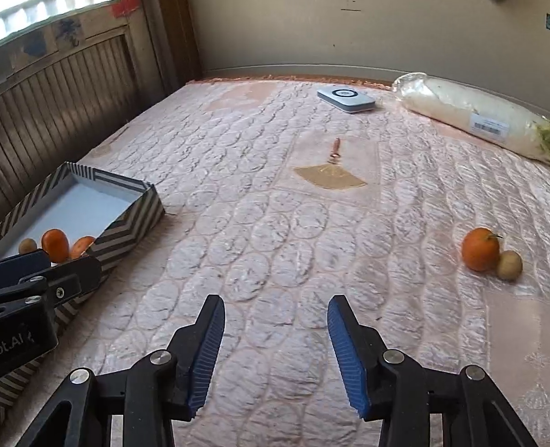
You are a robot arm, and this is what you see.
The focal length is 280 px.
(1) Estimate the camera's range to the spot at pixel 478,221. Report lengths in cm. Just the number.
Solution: 21.4
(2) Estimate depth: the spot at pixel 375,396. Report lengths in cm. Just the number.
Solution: 6.2
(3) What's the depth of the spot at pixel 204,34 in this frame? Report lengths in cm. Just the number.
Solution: 69.9
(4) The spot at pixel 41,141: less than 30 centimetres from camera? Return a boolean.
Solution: False
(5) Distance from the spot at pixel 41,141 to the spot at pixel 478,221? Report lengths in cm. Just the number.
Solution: 70.8
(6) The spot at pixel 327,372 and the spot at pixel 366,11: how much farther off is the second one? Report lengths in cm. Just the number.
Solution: 38.5
